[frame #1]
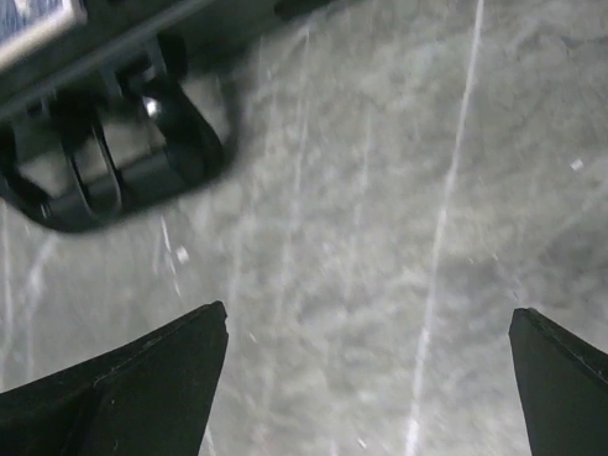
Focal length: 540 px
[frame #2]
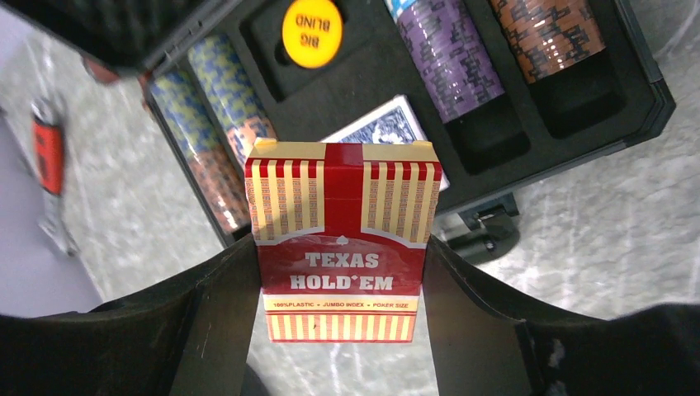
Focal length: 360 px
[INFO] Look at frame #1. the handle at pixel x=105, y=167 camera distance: 30.6 centimeters
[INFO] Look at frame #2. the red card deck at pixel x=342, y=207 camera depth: 12.1 centimeters
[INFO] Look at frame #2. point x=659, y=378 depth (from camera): 3.6 centimeters
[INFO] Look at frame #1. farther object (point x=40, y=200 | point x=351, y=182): point x=40, y=200
